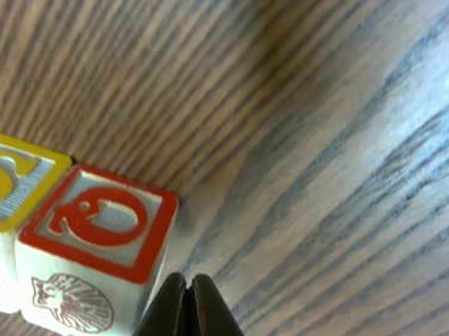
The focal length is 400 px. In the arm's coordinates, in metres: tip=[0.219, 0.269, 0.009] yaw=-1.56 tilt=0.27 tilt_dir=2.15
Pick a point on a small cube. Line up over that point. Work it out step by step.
Small cube: pixel (91, 239)
Going straight down, the gripper lands at: (202, 238)
Offset right in the image: about -0.022 m
Offset up in the image: about 0.015 m
Image right, in the arm's axes = (cos(yaw), sin(yaw)) = (cos(-1.56), sin(-1.56)) = (0.011, -1.000)
Image up, in the arm's axes = (-sin(yaw), cos(yaw)) = (1.000, 0.011)
Move = offset right * image right + offset up * image up = -0.022 * (0.011, -1.000) + 0.015 * (1.000, 0.011) = (0.015, 0.022) m
Target = tip + move = (0.219, 0.269) + (0.015, 0.022) = (0.234, 0.291) m
Distance to move = sqrt(0.015^2 + 0.022^2) = 0.027 m
Lined up to begin with (within 0.02 m)? 0.027 >= 0.02, so no
